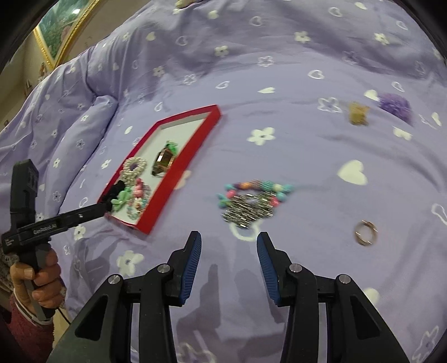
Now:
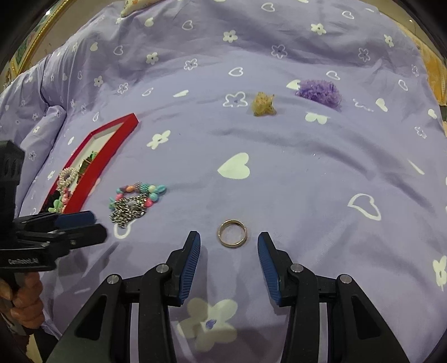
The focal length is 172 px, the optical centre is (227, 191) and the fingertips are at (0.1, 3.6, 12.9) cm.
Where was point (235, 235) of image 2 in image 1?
[367, 235]
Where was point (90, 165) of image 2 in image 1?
[176, 156]
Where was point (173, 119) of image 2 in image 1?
[271, 116]
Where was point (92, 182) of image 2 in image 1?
[178, 175]
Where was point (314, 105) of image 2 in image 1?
[394, 119]
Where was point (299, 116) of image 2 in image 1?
[388, 130]
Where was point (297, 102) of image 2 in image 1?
[382, 114]
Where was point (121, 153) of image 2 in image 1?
[213, 146]
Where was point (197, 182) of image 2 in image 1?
[323, 185]
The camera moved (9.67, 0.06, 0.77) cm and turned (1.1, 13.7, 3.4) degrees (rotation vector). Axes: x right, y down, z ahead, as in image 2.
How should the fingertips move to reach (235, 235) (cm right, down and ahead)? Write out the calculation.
Same point in image 1: (367, 235)
Lens distortion: too large to triangulate
Estimated depth: about 13.7 cm
Right of the camera = (x - centre x) * depth / focal length = (235 - 227) * 13.7 / 172 = 0.6 cm
Down from the camera = (y - centre y) * depth / focal length = (235 - 191) * 13.7 / 172 = 3.5 cm
From the fingertips = (right, down, depth) - fingertips = (0.6, 3.5, 13.7) - (0.1, 3.6, 12.9) = (0.5, -0.1, 0.8) cm
If I closed now, would that point be between the fingertips? maybe
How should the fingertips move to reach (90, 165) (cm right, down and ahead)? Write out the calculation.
Same point in image 1: (176, 156)
Lens distortion: too large to triangulate
Estimated depth: about 22.5 cm
Right of the camera: about -23.5 cm
Down from the camera: about -4.5 cm
From the fingertips = (right, down, depth) - fingertips = (-23.5, -4.5, 22.5) - (0.1, 3.6, 12.9) = (-23.6, -8.1, 9.6) cm
If I closed now, would that point be between the fingertips? no
